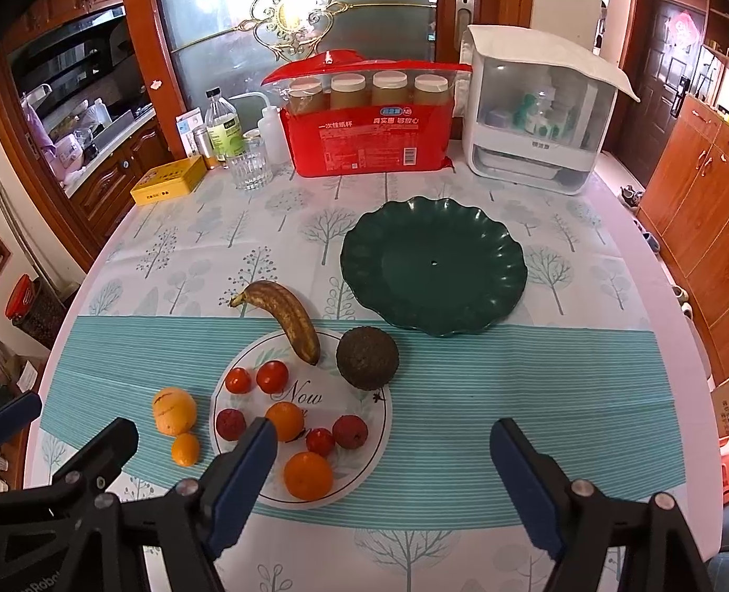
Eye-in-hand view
| the point at <445, 237> distance from lens | 44.7 centimeters. |
| distance between the point at <315, 165> and the point at <354, 591> | 63.2 centimeters. |
| the point at <383, 68> z-depth | 42.2 centimeters. |
| depth at the point at <352, 140> | 51.4 centimeters. |
| viewer distance to the point at <315, 165> | 56.2 centimeters. |
